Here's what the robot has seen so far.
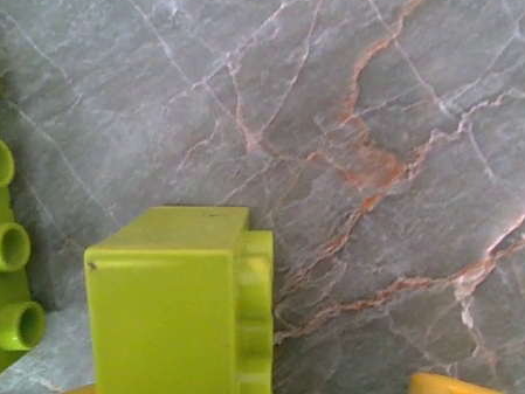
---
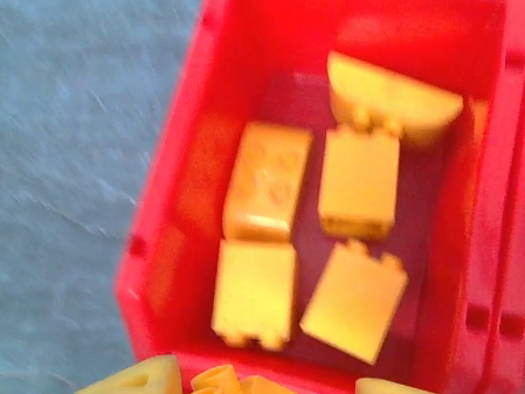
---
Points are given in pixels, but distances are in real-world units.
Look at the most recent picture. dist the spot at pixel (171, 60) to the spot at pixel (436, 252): 18.0 centimetres
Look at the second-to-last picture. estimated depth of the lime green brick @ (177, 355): 6.2 centimetres
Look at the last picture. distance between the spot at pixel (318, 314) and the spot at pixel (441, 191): 8.5 centimetres
